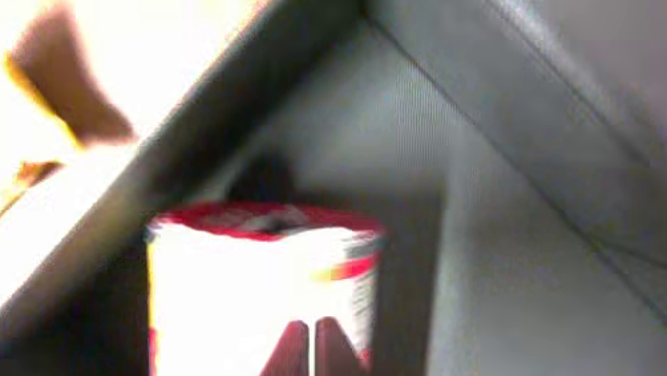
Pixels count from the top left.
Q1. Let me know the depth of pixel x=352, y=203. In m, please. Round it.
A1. About 0.17 m

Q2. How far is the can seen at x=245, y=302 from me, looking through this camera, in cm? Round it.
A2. About 11 cm

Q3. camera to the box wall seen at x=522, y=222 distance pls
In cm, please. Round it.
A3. About 17 cm

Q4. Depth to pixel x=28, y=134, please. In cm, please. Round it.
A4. About 15 cm

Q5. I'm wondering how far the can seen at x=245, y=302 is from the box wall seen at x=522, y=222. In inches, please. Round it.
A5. About 5 in

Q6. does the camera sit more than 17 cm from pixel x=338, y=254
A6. No

